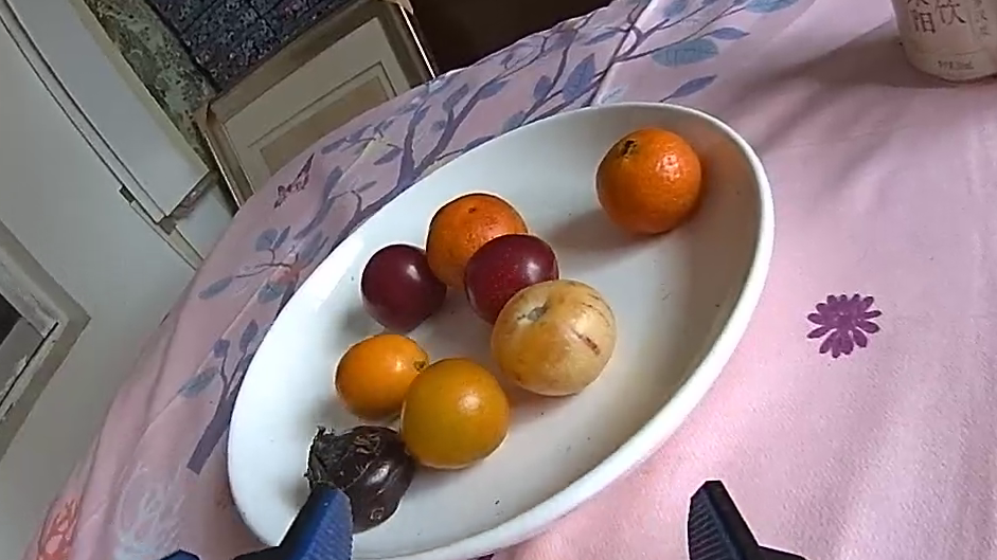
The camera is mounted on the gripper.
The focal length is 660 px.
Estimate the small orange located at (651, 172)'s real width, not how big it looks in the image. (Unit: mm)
45 mm.
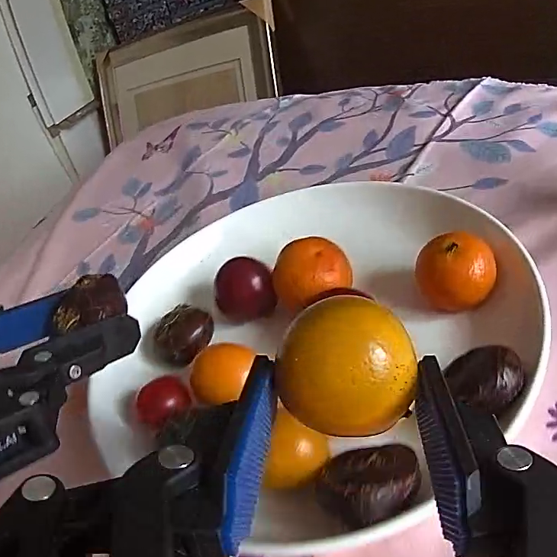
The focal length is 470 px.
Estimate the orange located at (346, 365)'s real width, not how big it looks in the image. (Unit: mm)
33 mm.
